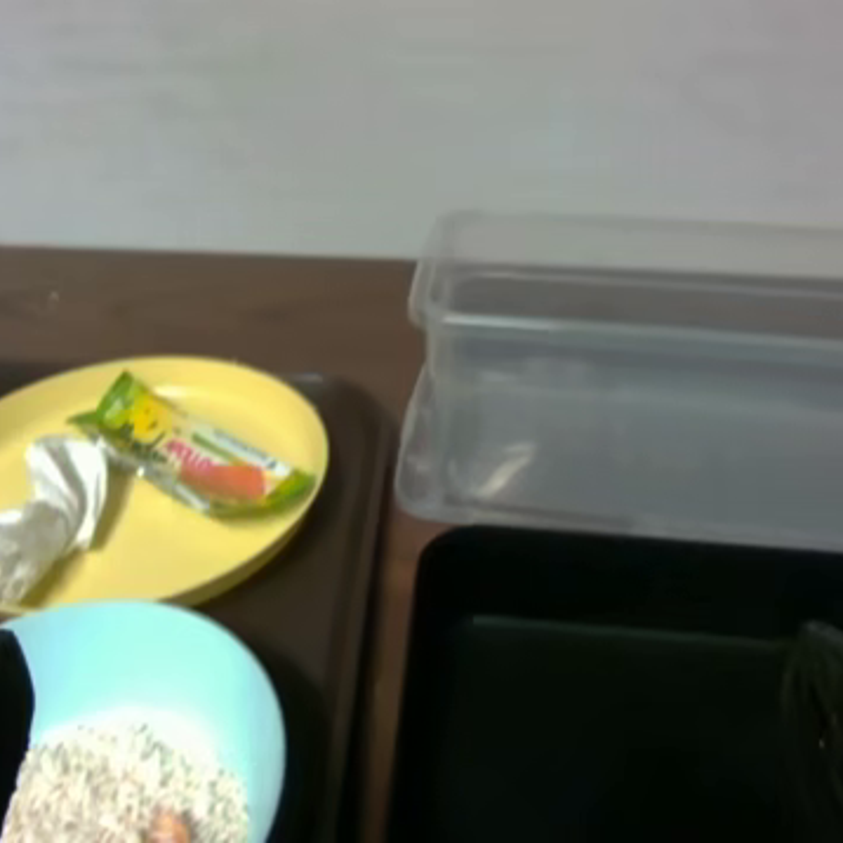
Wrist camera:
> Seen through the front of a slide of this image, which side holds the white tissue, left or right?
left
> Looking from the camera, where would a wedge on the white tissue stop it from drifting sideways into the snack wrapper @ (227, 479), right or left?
right
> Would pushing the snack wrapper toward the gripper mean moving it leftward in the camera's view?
no
